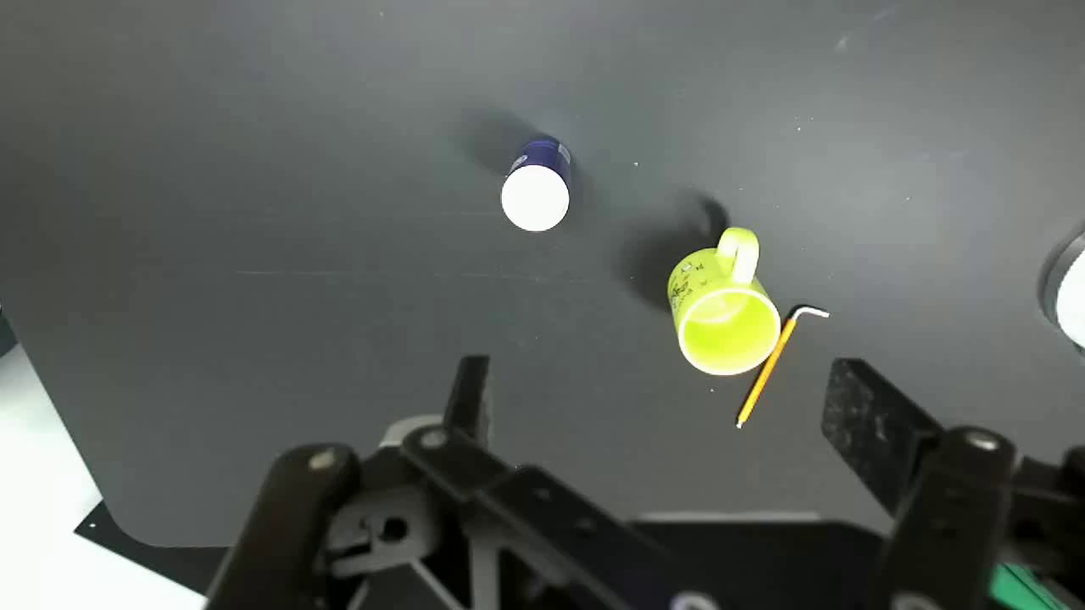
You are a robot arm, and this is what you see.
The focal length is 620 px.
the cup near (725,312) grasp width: 0.08 metres
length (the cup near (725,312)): 0.12 metres
